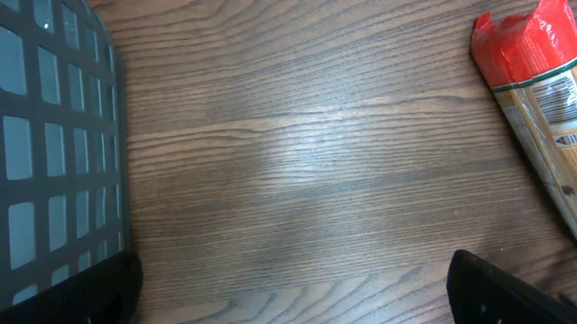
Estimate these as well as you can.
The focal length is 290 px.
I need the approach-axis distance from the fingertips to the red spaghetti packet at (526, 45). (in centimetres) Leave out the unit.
17.9

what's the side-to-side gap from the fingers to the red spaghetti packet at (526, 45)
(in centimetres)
18.9 right

